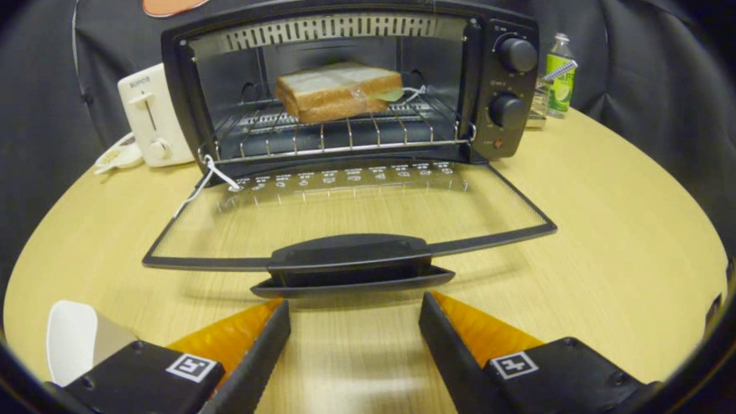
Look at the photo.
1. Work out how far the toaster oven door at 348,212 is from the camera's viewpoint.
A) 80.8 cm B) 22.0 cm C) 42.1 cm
B
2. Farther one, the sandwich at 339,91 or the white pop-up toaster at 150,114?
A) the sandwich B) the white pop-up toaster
B
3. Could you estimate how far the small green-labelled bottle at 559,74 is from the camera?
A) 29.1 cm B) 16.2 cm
A
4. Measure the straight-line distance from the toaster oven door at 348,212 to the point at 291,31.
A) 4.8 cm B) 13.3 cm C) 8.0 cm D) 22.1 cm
D
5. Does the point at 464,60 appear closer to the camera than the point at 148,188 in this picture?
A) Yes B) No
A
